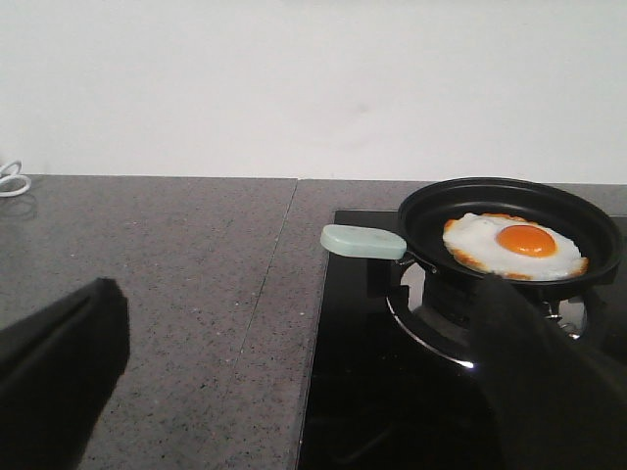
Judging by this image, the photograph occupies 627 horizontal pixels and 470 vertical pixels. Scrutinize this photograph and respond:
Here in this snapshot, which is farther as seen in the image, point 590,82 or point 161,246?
point 590,82

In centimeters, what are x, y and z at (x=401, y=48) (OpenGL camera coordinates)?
(10.8, 20.4, -59.7)

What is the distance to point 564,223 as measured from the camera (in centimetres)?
41.4

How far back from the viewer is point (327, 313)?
0.427m

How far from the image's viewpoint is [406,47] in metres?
0.595

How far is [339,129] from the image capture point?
659 millimetres

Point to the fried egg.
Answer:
(495,254)

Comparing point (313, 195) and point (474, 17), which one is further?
point (313, 195)

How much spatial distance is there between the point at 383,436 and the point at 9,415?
0.958 feet

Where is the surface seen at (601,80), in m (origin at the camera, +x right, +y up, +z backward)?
(0.349, 0.162, -0.590)

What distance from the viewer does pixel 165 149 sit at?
0.702 m

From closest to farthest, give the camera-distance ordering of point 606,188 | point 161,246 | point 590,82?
point 161,246, point 590,82, point 606,188

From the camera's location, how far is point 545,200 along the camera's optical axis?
43.3 centimetres

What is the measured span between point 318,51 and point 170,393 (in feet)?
1.426

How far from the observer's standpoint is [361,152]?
0.673m

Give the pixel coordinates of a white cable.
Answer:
(10, 178)

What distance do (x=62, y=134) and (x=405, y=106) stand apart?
19.43 inches

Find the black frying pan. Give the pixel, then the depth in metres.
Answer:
(421, 211), 0.439 metres

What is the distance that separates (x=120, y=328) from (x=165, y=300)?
38.6 centimetres

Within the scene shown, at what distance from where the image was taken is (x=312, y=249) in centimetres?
53.1
